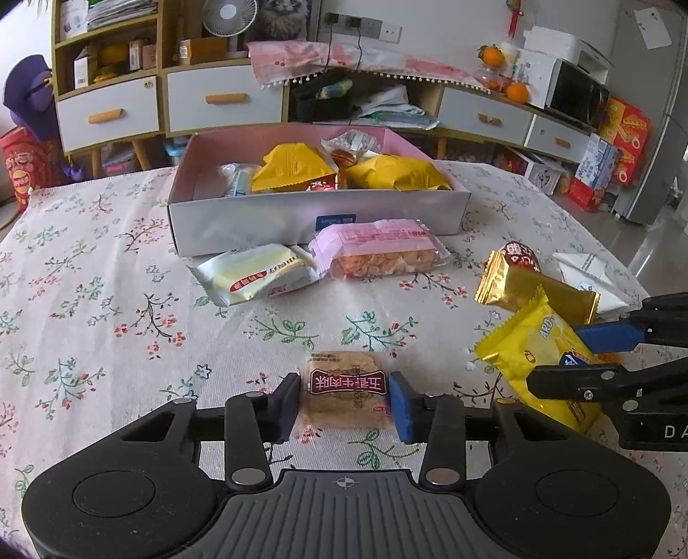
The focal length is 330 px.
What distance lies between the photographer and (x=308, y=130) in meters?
0.378

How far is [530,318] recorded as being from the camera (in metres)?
0.169

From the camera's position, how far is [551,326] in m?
0.163

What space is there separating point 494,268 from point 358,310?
107 millimetres

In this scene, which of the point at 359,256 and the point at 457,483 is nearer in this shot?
the point at 457,483

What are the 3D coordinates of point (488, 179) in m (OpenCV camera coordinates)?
(0.217, -0.154, 0.451)

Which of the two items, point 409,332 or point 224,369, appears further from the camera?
point 409,332

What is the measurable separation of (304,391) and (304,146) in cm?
22.4

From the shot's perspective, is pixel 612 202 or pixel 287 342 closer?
pixel 287 342

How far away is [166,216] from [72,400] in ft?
0.646

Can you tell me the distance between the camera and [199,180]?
0.326 m

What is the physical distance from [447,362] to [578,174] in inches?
69.25

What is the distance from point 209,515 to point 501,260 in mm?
233

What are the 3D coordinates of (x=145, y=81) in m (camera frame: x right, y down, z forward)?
(-0.577, -0.590, 0.713)

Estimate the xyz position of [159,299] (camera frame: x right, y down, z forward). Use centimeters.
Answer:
(-12.7, 1.2, 20.3)

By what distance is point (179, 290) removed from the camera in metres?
0.211

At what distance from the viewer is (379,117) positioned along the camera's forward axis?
3.321ft

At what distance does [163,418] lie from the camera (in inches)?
3.22

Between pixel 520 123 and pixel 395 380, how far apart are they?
1.431 meters

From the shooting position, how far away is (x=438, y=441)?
0.071m

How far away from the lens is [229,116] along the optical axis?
88.7 centimetres

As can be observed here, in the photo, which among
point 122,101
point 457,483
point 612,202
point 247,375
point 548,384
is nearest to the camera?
point 457,483

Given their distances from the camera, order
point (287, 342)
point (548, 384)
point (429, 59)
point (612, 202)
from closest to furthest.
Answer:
point (548, 384)
point (287, 342)
point (429, 59)
point (612, 202)
